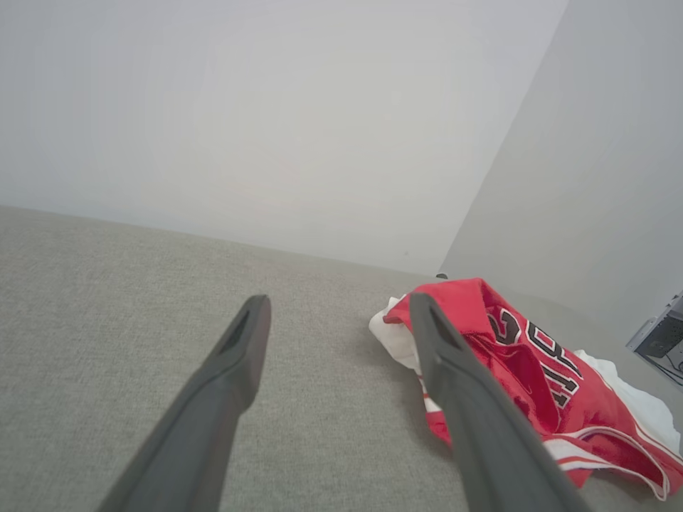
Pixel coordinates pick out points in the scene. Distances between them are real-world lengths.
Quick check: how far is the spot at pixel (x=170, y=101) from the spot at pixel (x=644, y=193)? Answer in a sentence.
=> A straight line from the spot at pixel (x=170, y=101) to the spot at pixel (x=644, y=193) would be 42.0 in long.
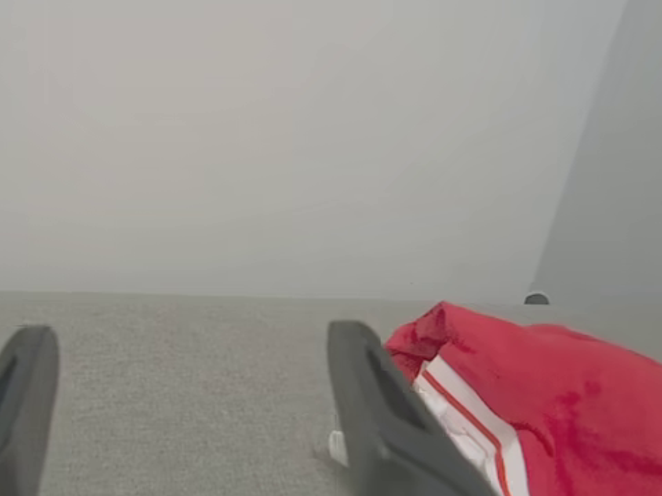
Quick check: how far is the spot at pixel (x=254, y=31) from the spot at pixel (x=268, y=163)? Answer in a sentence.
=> A straight line from the spot at pixel (x=254, y=31) to the spot at pixel (x=268, y=163) would be 5.1 in long.
